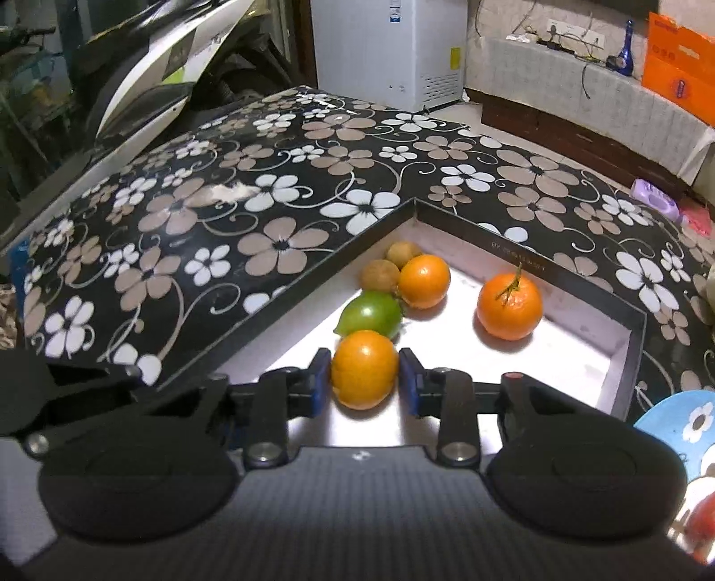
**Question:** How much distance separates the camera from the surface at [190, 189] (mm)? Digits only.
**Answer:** 339

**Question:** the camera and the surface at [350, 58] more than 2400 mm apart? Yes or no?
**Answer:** no

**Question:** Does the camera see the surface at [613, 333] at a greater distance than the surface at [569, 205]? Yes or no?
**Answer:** no

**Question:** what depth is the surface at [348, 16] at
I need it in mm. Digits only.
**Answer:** 1479

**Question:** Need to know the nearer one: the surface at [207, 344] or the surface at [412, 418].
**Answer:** surface at [412, 418]

